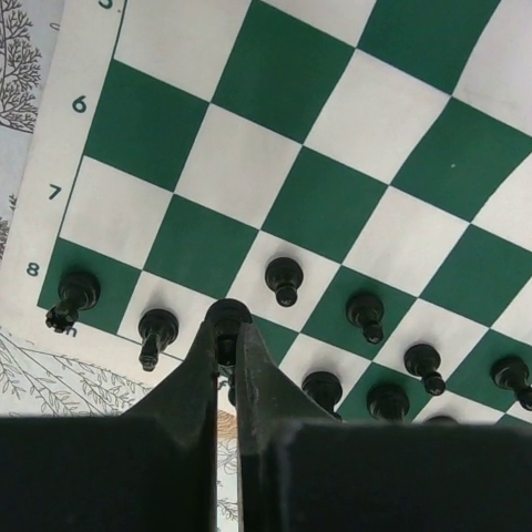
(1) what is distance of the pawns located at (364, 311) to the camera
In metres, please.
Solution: 0.200 metres
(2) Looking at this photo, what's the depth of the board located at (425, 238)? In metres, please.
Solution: 0.191 metres
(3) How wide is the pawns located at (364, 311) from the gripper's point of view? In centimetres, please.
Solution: 1.4 centimetres
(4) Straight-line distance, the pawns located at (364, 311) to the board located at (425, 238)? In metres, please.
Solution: 0.038 metres
